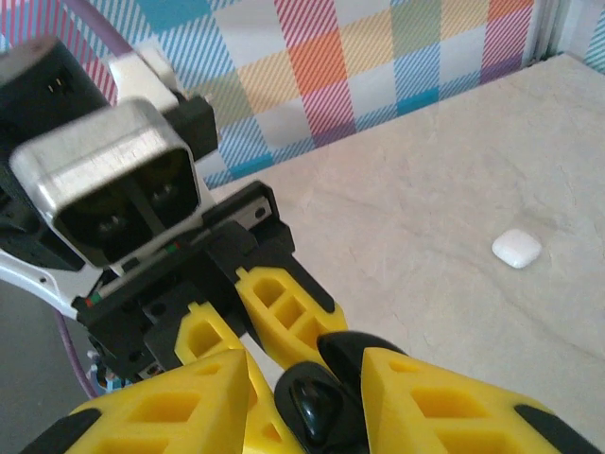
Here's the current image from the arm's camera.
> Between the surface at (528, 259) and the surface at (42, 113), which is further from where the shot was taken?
The surface at (528, 259)
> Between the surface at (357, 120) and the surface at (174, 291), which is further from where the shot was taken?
The surface at (357, 120)
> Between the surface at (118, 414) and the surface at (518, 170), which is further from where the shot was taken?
The surface at (518, 170)
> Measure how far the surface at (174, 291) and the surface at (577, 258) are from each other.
46.6 cm
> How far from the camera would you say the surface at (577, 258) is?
42.5 cm
